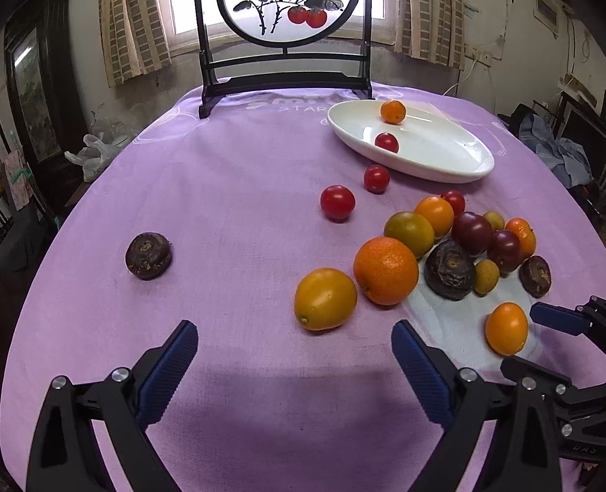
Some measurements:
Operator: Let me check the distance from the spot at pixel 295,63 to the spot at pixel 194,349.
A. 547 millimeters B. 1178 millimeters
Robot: B. 1178 millimeters
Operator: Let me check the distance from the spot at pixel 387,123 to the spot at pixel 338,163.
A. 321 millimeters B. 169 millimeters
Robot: B. 169 millimeters
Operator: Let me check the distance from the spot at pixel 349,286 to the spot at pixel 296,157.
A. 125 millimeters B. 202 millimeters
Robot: B. 202 millimeters
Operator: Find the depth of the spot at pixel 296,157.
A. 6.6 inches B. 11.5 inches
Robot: B. 11.5 inches
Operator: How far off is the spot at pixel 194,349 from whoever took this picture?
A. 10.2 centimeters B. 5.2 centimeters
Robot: A. 10.2 centimeters
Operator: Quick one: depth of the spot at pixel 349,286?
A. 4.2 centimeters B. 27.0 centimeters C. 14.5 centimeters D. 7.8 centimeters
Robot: C. 14.5 centimeters
